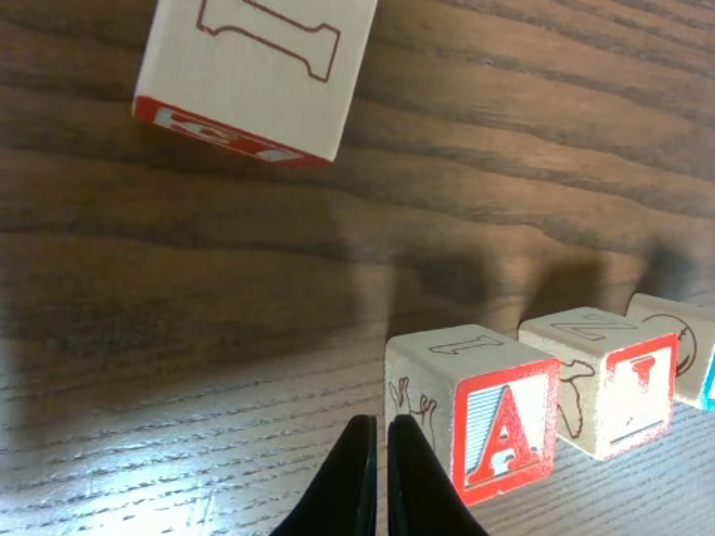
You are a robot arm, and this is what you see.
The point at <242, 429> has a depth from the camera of 4.3 inches.
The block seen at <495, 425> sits 4.0 inches from the camera.
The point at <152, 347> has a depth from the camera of 3.9 inches.
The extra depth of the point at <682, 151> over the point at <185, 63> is 3.7 inches.
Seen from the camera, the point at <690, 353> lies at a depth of 5.4 inches.
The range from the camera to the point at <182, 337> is 4.0 inches.
